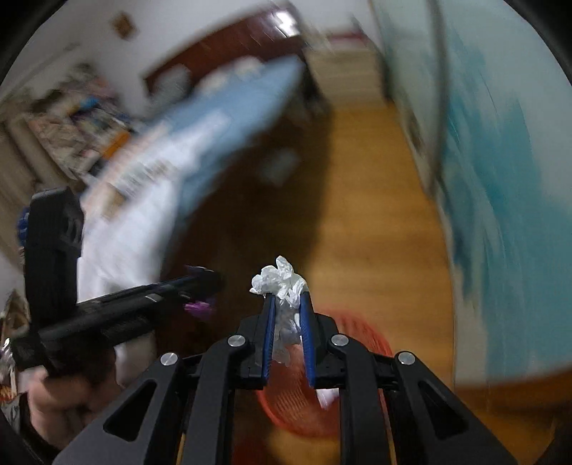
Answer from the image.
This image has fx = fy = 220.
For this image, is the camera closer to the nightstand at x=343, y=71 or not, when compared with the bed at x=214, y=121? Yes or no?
no
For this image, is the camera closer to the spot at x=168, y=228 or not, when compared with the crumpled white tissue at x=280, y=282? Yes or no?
no
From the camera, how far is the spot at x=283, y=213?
98.6 cm
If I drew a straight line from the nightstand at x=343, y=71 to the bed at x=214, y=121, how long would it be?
120.6 cm
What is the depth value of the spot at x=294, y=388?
50.3 cm
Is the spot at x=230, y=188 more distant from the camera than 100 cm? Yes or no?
no
